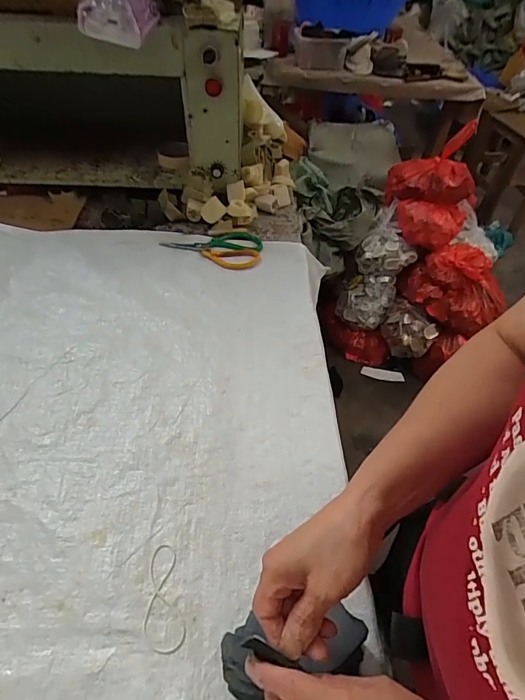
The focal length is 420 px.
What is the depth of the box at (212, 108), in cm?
74.8
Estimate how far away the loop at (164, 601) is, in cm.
43.2
